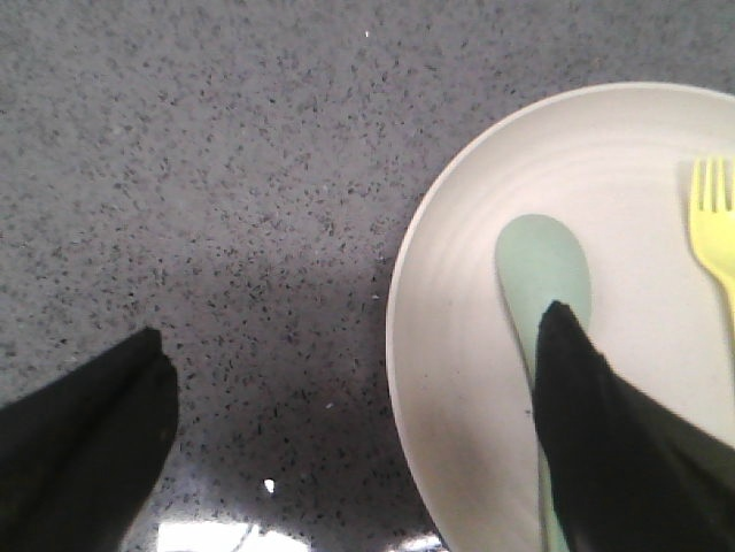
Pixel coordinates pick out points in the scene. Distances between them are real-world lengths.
distance from point [526, 268] to point [366, 332] is roughly 7.1 centimeters
distance from point [292, 531] to point [687, 117] is roughly 23.8 centimeters
distance from point [145, 211] to point [315, 420] is roughly 11.7 centimeters
The picture puts point [145, 211] at a depth of 24.8 centimeters.
In this image, the depth of point [431, 61] is roughly 28.0 centimeters.
The camera sees point [292, 531] at a depth of 20.8 centimeters.
The range from the camera to point [687, 117] is 25.1 centimeters.
